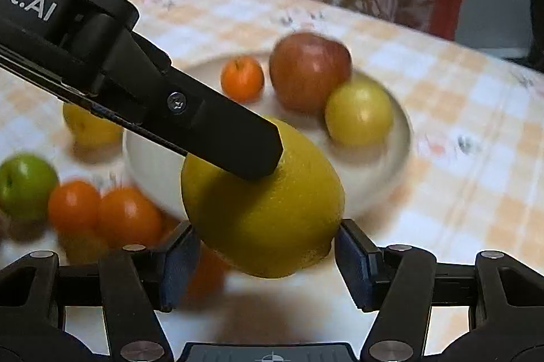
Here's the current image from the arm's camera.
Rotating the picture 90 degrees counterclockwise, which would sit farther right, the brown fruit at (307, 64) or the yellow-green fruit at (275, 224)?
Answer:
The yellow-green fruit.
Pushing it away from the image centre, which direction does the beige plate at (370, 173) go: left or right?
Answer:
Right.
